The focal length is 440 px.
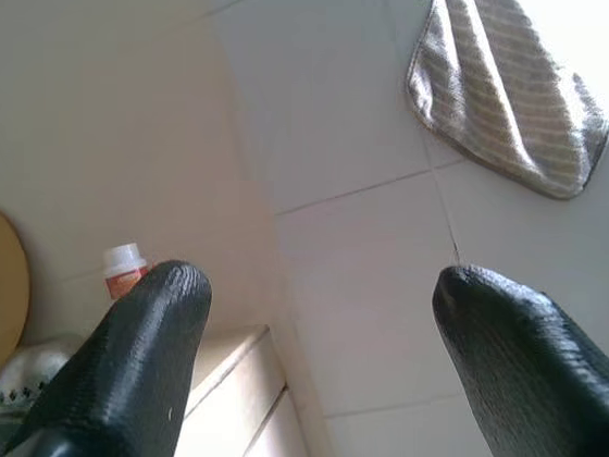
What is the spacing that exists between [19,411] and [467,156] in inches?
21.12

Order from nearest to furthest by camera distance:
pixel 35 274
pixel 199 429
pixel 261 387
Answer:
1. pixel 199 429
2. pixel 261 387
3. pixel 35 274

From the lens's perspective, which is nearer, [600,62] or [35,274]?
[600,62]

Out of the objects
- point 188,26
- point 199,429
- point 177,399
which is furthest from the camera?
point 188,26

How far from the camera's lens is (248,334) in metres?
0.478

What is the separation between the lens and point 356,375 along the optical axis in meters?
0.501

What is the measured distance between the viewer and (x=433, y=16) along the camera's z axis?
0.444 metres

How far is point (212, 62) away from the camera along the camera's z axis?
0.518 m

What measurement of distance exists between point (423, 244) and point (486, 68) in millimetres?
187

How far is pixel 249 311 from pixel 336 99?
26.2 centimetres

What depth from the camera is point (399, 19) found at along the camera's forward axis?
0.460 m

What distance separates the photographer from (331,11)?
0.478m

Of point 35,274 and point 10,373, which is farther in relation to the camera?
point 35,274

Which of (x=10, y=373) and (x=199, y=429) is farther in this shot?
(x=10, y=373)

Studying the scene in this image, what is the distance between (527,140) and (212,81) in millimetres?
347

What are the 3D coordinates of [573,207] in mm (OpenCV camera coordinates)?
(263, -21, 436)

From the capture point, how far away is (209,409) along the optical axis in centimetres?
34.8

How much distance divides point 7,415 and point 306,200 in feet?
1.294

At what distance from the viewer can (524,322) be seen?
0.070 m

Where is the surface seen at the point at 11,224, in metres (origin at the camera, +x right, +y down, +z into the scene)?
(-0.425, -0.005, 0.630)

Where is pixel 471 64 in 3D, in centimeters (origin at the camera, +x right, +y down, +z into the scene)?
(16.6, -16.3, 44.3)

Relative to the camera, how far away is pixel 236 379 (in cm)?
40.4
